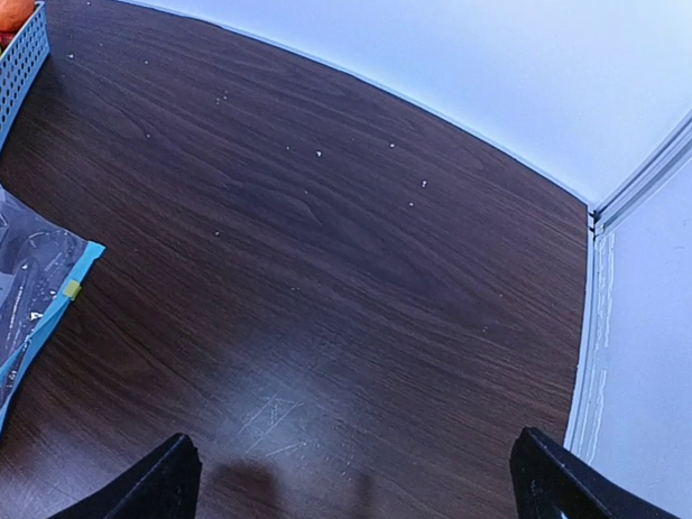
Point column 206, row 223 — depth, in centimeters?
31.0 centimeters
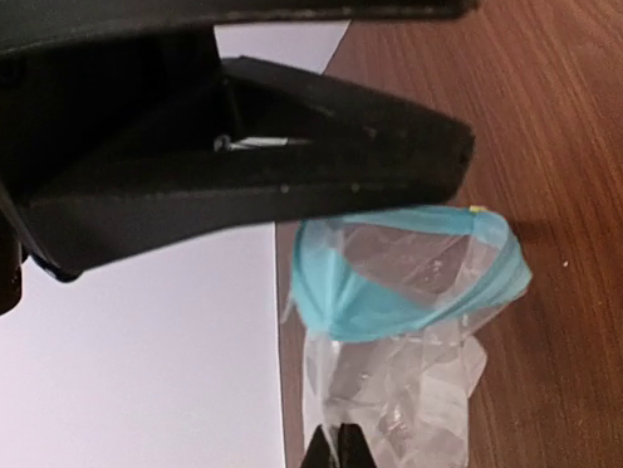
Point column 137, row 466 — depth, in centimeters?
55.7 centimeters
